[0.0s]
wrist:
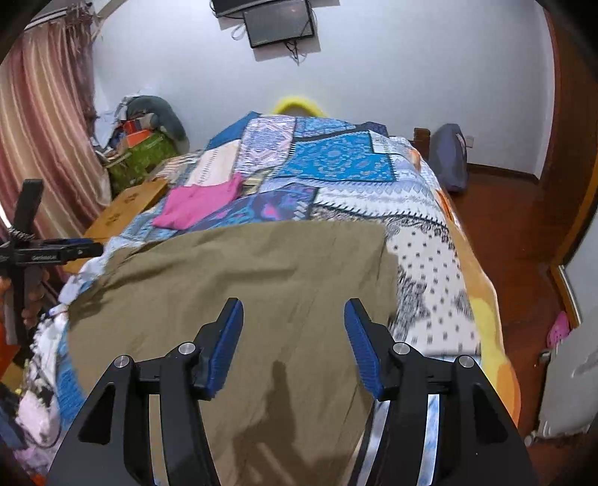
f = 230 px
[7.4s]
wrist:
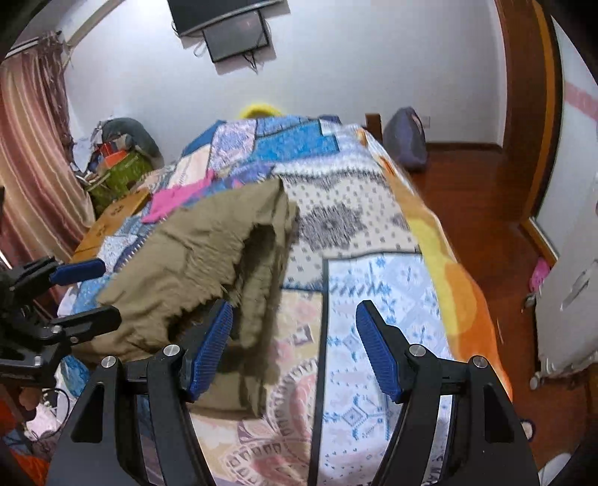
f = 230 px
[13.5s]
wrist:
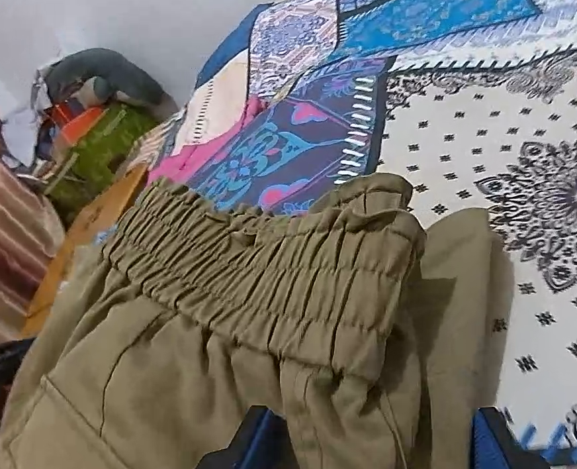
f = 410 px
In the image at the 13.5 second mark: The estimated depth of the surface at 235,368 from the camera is 12.6 centimetres.
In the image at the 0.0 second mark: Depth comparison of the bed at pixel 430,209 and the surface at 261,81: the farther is the surface at 261,81.
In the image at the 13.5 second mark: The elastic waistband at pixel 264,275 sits 14.5 centimetres from the camera.
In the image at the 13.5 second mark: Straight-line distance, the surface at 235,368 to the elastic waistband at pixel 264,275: 3.5 centimetres.
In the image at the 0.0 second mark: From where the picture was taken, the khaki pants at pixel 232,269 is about 22.2 centimetres away.
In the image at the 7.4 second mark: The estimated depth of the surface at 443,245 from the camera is 30.0 centimetres.
